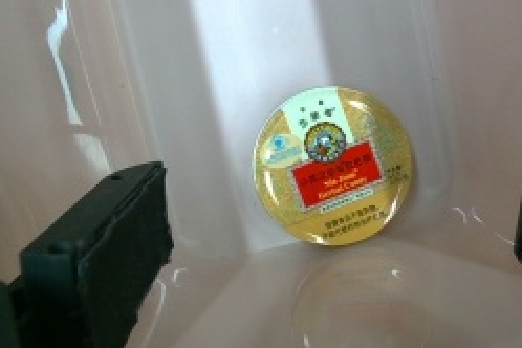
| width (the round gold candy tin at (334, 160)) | 3 inches |
